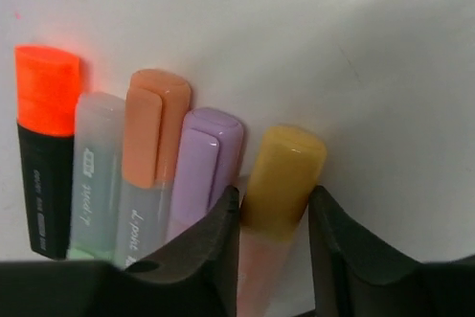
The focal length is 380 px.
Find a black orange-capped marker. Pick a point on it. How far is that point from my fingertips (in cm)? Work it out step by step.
Where the fingertips would meet: pixel (277, 195), depth ~ 14.9 cm
Black orange-capped marker: pixel (49, 81), depth ~ 14.7 cm
Forward = object depth - fingertip depth = 14.7 - 14.9 = -0.2 cm
Right of the fingertips ~ -9.0 cm
Down from the fingertips ~ -4.5 cm
Straight-line distance = sqrt(forward**2 + right**2 + down**2) = sqrt((-0.2)**2 + (-9.0)**2 + (-4.5)**2) = 10.1 cm
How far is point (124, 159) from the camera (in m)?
0.15
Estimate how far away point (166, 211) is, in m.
0.15
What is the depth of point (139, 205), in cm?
15.3
